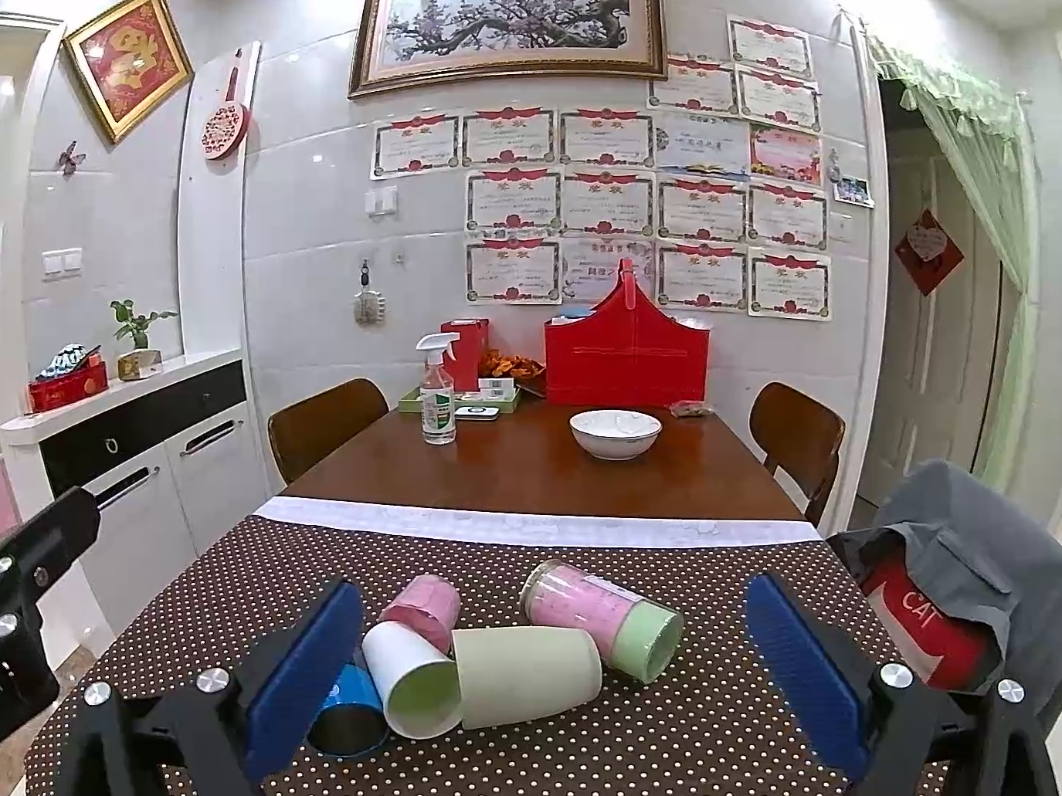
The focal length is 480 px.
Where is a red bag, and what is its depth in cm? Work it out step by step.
Location: (625, 357)
Endpoints: (544, 332), (709, 335)
Span in pixels = √((709 - 544)² + (335 - 332)²) = 165 px
True span ≈ 42.3 cm
Depth = focal length × true span / span in pixels = 480 × 42.3 / 165 = 123.1 cm
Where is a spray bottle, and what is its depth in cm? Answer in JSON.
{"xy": [439, 399], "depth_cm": 92.2}
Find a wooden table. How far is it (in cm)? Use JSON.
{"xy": [544, 470], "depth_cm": 82.4}
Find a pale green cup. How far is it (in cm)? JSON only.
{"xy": [524, 685], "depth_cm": 31.0}
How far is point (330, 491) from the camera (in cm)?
73.0
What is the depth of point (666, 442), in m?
0.965
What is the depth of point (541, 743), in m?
0.315
